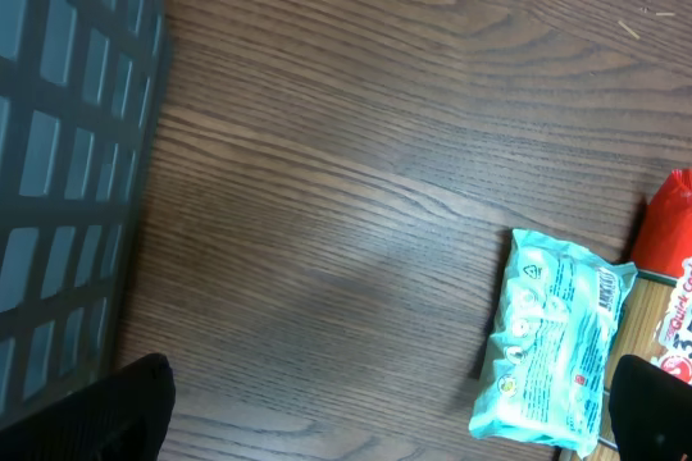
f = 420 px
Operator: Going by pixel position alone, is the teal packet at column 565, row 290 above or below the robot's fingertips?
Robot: Above
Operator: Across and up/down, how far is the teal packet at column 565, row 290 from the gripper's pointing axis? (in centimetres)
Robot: Right by 10.9 cm / down by 6.9 cm
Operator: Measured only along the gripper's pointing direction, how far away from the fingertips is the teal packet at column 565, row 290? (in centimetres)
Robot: ~13.9 cm
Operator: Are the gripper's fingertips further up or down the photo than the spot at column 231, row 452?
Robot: Up
